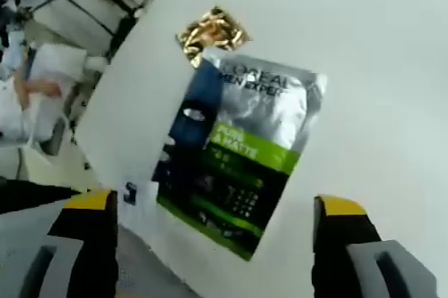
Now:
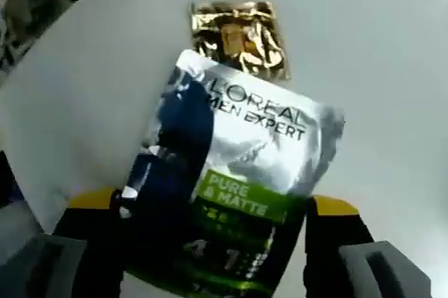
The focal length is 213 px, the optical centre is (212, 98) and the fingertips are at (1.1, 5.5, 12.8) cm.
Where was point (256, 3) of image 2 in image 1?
[210, 11]
